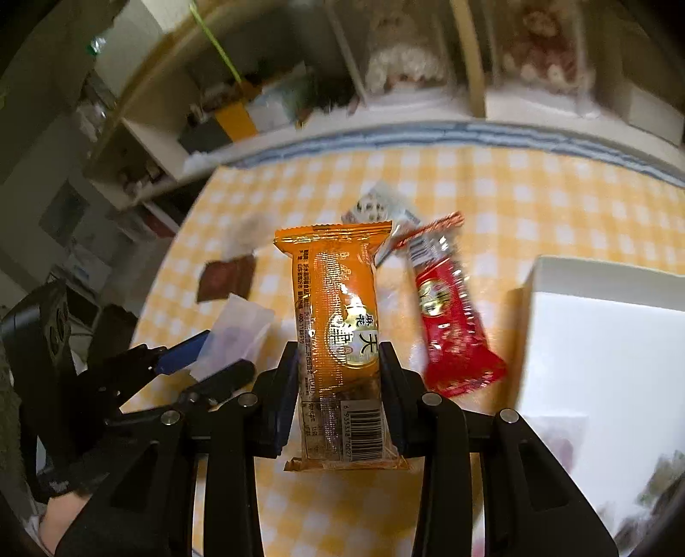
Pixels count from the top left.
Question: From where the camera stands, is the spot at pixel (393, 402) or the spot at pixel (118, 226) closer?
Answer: the spot at pixel (393, 402)

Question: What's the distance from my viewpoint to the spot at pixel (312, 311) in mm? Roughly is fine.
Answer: roughly 97mm

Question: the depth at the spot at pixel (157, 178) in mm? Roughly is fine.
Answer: roughly 675mm

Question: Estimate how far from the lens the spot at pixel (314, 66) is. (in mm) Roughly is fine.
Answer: roughly 446mm

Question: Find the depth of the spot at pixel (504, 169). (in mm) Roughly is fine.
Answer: roughly 199mm

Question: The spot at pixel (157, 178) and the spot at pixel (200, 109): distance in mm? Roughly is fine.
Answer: roughly 354mm

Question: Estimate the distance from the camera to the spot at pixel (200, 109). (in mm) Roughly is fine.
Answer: roughly 456mm

